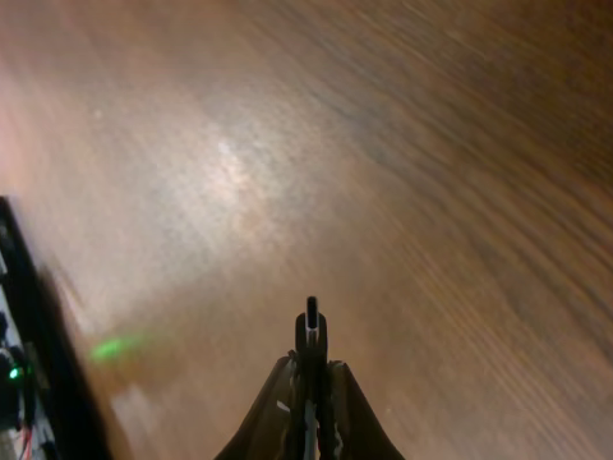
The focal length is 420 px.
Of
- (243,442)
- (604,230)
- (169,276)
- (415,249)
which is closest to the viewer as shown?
(243,442)

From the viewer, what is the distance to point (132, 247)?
27.7cm

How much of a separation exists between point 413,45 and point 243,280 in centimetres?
13.2

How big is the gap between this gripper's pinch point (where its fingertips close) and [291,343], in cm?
9.9

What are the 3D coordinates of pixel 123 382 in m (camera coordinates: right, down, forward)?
(-0.131, 0.110, 0.299)

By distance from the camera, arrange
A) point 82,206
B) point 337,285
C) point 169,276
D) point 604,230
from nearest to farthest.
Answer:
point 604,230 < point 337,285 < point 169,276 < point 82,206

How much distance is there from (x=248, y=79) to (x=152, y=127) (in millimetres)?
86

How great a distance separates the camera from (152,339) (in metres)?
0.270

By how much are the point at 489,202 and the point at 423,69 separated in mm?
52

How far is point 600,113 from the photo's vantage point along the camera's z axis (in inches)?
4.42

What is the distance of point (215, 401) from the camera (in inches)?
9.12

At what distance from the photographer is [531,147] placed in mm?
124

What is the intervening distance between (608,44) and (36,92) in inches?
16.17

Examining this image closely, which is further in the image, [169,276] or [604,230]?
[169,276]

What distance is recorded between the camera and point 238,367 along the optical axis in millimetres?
218

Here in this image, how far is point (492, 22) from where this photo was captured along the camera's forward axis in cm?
12.9

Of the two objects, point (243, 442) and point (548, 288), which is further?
point (548, 288)

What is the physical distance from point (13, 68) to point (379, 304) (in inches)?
16.71

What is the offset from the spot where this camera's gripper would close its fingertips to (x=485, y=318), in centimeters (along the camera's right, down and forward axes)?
(5.7, -0.5, 4.1)

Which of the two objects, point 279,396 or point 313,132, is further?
point 313,132

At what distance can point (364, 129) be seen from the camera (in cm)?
16.0

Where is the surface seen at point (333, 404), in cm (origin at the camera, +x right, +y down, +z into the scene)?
(0.5, 3.0, 7.0)

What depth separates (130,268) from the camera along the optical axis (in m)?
0.280

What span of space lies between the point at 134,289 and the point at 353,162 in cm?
18.8

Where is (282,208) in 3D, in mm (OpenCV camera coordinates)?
(-11, -10, 190)

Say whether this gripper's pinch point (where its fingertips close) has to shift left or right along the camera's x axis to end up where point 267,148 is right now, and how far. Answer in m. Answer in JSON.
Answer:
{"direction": "left", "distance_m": 0.020}

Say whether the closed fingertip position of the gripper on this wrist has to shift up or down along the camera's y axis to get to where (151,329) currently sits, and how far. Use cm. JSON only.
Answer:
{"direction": "down", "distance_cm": 2.9}
